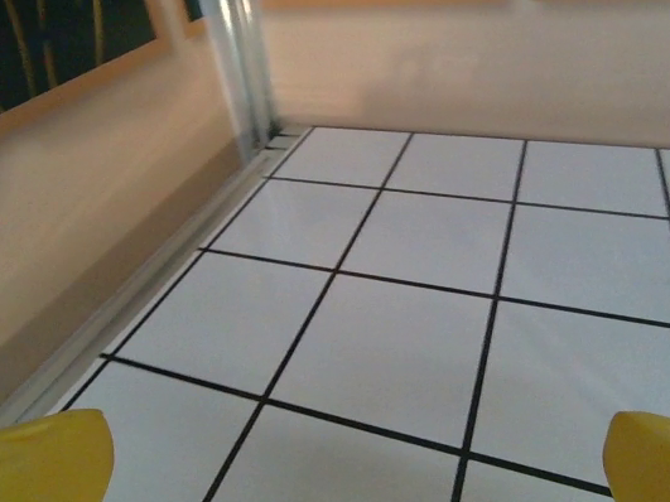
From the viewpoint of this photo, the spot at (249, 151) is 52 centimetres away.
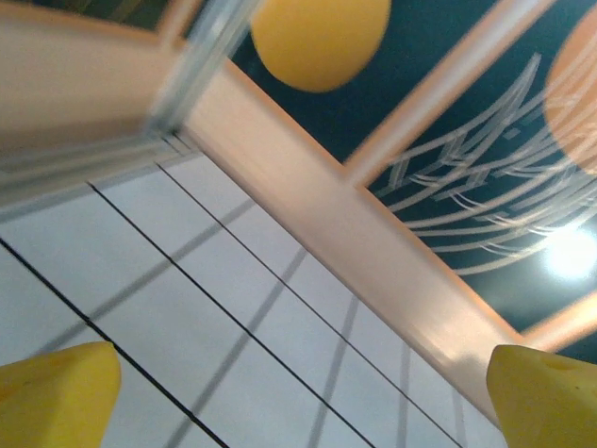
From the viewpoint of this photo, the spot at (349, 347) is 44 centimetres away.
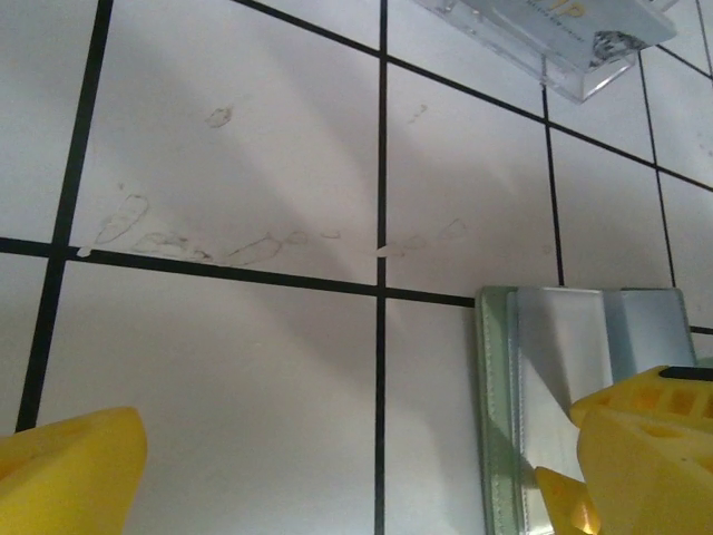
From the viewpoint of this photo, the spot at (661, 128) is 28 centimetres away.
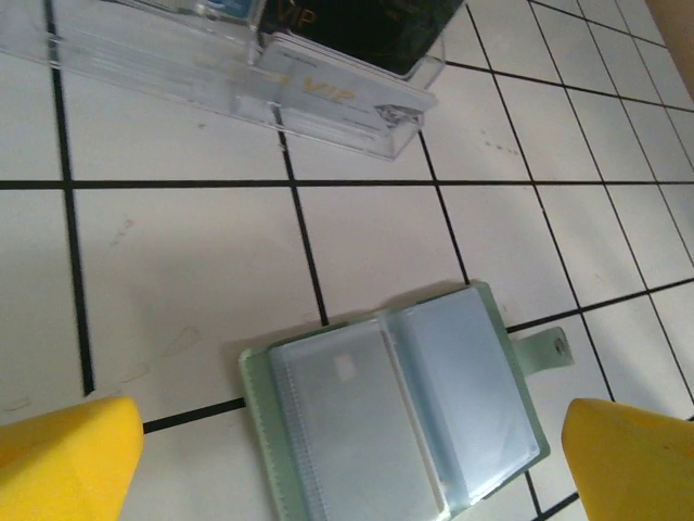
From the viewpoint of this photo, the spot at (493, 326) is 25 centimetres away.
